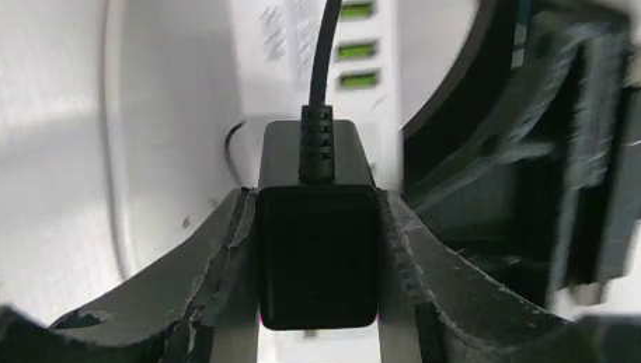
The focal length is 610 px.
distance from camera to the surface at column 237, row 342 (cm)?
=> 9.1 centimetres.
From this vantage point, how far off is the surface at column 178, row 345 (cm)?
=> 6.2 centimetres.
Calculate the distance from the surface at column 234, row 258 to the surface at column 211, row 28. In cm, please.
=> 19.3 centimetres.
